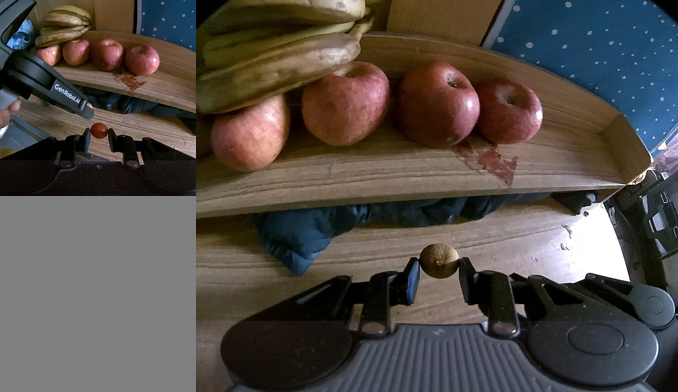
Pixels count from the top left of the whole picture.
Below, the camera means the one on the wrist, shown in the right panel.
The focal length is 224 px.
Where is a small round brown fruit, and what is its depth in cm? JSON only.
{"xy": [439, 261], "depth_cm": 14.1}
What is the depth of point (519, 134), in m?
0.178
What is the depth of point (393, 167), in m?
0.164
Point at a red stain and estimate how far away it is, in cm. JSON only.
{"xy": [497, 163], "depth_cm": 19.9}
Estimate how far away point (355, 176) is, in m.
0.152
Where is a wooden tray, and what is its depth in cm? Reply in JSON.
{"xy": [407, 172], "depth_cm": 16.6}
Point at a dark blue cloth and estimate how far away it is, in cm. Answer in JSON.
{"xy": [304, 232], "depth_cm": 15.8}
